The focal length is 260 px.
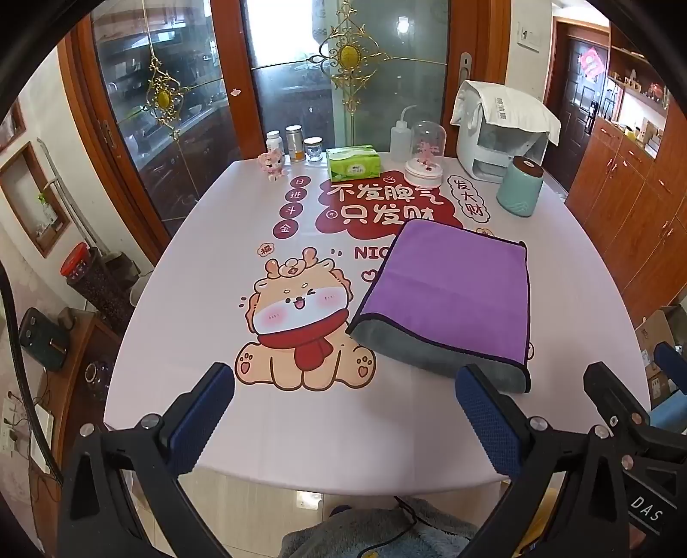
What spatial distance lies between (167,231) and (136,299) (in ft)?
1.497

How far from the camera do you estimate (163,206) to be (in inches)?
41.81

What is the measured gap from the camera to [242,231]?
56.6cm

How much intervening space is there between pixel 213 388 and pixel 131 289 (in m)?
1.682

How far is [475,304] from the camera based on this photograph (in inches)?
16.27

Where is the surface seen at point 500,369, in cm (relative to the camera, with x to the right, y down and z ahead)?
(23.6, 11.7, 33.0)

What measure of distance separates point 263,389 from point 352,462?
0.161 meters

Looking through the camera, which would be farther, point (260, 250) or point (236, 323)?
point (260, 250)

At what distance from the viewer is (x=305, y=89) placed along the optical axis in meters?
0.652

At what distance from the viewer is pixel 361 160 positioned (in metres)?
0.625

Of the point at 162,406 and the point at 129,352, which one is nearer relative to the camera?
the point at 162,406

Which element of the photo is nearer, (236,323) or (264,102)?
(236,323)

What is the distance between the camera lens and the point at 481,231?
0.532 metres

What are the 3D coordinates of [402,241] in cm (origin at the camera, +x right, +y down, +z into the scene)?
(12.1, -9.9, 51.0)

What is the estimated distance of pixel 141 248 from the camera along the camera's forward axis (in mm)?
1165

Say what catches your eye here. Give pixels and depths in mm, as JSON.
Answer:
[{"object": "purple towel", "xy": [451, 292], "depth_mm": 431}]

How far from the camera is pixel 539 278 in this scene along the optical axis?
443 mm

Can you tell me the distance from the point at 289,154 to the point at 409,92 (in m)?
0.441
